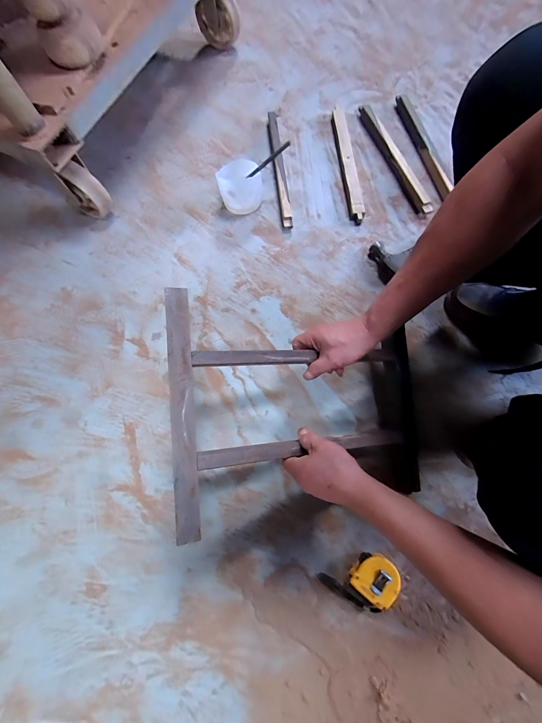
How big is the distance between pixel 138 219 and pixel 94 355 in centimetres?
34.4

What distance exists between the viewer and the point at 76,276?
0.69 meters

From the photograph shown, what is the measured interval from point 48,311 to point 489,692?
3.410 feet

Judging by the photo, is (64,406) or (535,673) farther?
(64,406)

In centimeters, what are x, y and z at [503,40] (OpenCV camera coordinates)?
(64.6, -88.9, 83.1)

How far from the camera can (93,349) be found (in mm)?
633

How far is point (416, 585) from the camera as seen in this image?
1.591ft

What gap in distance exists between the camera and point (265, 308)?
64.4 centimetres

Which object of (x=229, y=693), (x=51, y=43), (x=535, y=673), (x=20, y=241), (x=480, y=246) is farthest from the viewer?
(x=20, y=241)

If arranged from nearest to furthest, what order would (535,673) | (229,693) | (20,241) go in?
1. (535,673)
2. (229,693)
3. (20,241)

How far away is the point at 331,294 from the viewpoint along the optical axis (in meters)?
0.65

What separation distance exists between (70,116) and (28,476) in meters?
0.67

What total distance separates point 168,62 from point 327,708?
1.49 metres

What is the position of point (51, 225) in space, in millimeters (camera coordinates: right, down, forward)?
(-540, -334, 746)

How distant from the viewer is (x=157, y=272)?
2.248 feet

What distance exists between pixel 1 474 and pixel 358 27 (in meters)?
1.49

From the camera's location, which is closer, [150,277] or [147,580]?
[147,580]

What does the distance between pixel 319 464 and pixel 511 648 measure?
214mm

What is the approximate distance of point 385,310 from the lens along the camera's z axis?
386 mm

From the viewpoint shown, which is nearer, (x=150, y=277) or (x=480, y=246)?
(x=480, y=246)

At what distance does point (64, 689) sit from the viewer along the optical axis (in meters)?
0.47

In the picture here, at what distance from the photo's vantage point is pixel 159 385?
1.989 feet

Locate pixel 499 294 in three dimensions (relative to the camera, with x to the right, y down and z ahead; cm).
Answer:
(44.7, -13.0, 58.4)
